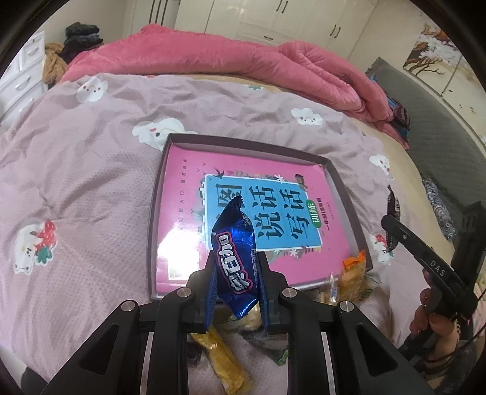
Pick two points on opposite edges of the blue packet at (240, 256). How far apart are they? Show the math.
Real span ≈ 2.3 cm
Edges: (215, 259), (256, 255)
Span in pixels = √((256 − 215)² + (259 − 255)²) = 41 px
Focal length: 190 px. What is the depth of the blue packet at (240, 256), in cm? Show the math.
Distance from the camera = focal length × real span / span in pixels = 190 × 2.3 / 41 = 10.7 cm
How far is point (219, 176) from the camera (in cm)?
27.1
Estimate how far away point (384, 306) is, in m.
0.215
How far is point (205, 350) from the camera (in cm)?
14.1
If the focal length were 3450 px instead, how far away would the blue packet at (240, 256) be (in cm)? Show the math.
Distance from the camera = focal length × real span / span in pixels = 3450 × 2.3 / 41 = 193.5 cm
